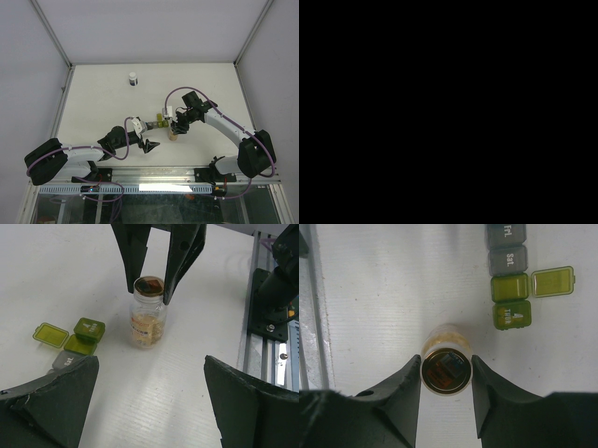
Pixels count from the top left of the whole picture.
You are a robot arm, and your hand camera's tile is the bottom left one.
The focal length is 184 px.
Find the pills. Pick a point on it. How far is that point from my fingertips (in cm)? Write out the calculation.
Where the fingertips would meet: at (149, 360), depth ≈ 14.9 cm
Pills: at (151, 333), depth ≈ 25.6 cm
Ahead = object depth - fingertip depth = 25.6 - 14.9 = 10.7 cm
Right of the fingertips ≈ 0.2 cm
Down from the fingertips ≈ -2.4 cm
Distance = sqrt(ahead^2 + right^2 + down^2) = sqrt(10.7^2 + 0.2^2 + (-2.4)^2) = 11.0 cm
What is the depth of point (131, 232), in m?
0.172
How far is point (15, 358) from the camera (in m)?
0.255
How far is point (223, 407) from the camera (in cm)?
10.9
